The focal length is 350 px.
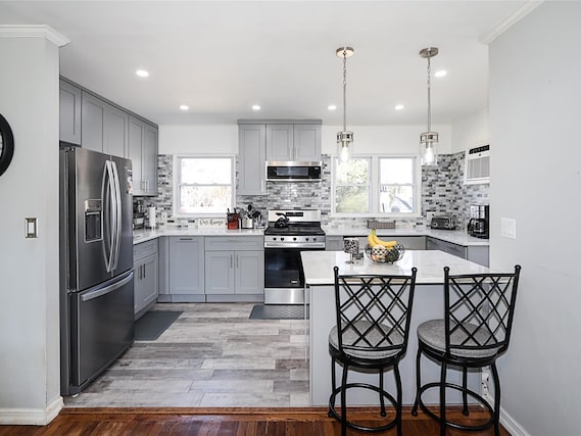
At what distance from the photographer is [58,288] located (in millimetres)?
2294

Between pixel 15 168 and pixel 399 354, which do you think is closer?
pixel 399 354

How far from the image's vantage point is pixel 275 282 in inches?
172

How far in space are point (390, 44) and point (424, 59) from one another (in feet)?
1.47

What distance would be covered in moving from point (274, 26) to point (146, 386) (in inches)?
102

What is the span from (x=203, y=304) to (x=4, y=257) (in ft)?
8.26

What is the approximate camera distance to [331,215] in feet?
16.6

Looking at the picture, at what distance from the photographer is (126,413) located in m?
2.23

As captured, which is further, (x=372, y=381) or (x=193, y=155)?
(x=193, y=155)

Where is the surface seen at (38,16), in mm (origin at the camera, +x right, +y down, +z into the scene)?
(-1470, -1173, 2056)

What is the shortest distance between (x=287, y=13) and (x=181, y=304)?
143 inches

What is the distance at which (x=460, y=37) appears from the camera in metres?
2.29

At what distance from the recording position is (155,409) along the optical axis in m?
2.24

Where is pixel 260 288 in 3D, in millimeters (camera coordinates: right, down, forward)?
(-375, 899, 4455)

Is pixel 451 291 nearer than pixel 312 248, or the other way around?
pixel 451 291

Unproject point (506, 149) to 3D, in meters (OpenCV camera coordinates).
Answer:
(1.32, -0.42, 2.11)

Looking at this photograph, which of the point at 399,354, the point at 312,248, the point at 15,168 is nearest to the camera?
the point at 399,354

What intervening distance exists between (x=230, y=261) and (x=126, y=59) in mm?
2550

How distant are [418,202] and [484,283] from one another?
9.96 ft

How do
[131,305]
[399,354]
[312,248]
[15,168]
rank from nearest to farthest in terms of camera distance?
[399,354], [15,168], [131,305], [312,248]

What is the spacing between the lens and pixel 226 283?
4461mm

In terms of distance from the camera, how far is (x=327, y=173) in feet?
16.5

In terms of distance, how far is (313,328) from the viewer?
219cm
